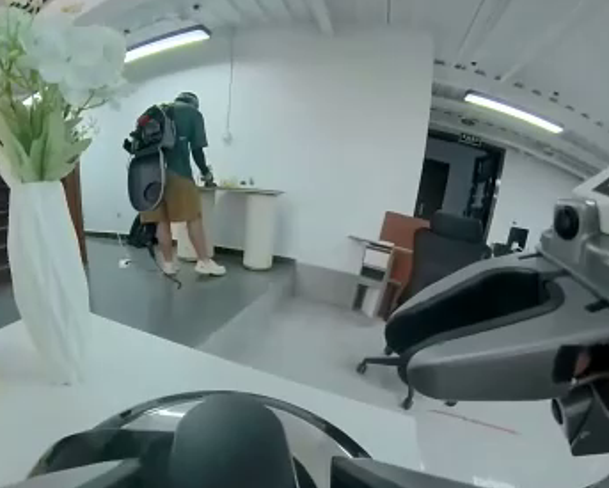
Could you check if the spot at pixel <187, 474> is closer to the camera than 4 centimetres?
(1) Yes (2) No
(2) No
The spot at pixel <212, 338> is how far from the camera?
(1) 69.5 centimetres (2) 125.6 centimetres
(2) 125.6 centimetres
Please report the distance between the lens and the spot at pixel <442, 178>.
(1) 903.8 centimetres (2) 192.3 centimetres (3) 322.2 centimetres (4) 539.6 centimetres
(4) 539.6 centimetres
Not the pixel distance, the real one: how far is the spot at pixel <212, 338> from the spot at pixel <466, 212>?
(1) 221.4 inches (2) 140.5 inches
(1) 221.4 inches
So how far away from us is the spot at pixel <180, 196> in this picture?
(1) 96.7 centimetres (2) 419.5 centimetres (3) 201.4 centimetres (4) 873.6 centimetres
(3) 201.4 centimetres
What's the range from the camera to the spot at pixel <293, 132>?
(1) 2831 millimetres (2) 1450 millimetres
(1) 2831 millimetres
